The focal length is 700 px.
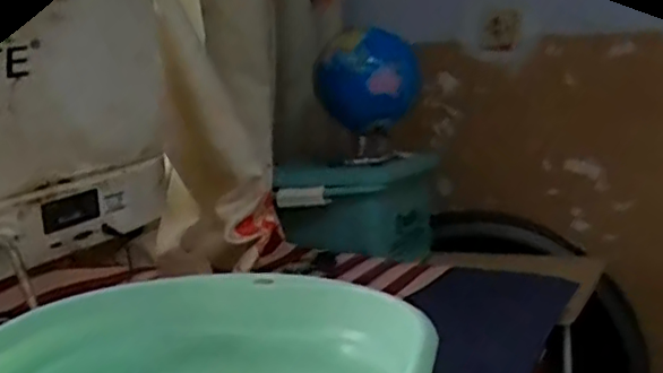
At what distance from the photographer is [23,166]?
2.595 ft

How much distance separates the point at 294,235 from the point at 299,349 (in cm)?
63.4

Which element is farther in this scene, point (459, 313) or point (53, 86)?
point (459, 313)

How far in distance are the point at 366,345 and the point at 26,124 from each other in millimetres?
477

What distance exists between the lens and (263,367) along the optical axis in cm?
60.9

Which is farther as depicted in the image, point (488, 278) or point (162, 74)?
point (488, 278)

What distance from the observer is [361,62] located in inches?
44.75

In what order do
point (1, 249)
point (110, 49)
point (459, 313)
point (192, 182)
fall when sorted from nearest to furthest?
point (1, 249) < point (110, 49) < point (192, 182) < point (459, 313)

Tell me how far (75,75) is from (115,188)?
146 mm

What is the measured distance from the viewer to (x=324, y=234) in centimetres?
118.6

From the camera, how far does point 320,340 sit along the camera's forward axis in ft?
1.91

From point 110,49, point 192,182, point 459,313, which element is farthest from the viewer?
point 459,313

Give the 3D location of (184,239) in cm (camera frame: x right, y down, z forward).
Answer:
(-20.2, 7.2, 97.1)

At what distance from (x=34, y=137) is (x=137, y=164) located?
13.4cm

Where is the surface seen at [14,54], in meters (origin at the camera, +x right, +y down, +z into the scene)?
(-0.342, -0.142, 0.760)

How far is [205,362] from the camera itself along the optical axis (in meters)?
0.62

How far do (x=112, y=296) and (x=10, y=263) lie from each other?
215mm

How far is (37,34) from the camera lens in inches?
30.42

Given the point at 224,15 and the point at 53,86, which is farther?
the point at 224,15

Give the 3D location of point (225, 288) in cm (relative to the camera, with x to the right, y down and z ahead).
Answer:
(-9.3, 9.0, 61.7)

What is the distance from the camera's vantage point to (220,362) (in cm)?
61.7

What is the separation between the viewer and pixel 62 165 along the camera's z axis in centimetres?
82.7

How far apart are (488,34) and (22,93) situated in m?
0.92
